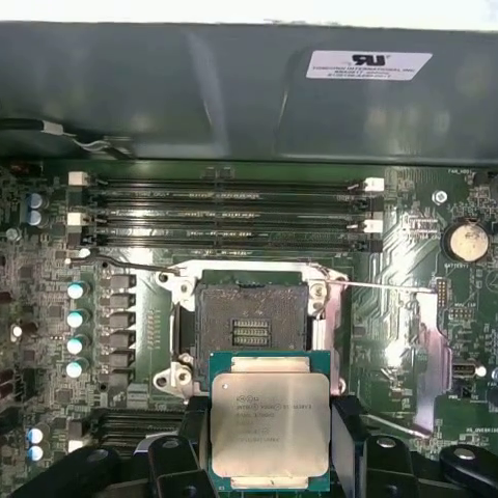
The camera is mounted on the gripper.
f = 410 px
Tell me the distance from the viewpoint to the open socket.
Answer: 21.8 centimeters
Do you know how wide the round coin battery is?
Answer: 2.3 centimeters
Looking at this photo, is the chip or the green board farther from where the picture was taken?
Answer: the green board
Taking depth into account, what's the distance between the chip at (271, 423) and the green board at (397, 342)?
Answer: 10.3 centimeters
What's the z-distance of the round coin battery from the camera?
Answer: 21.3 centimeters
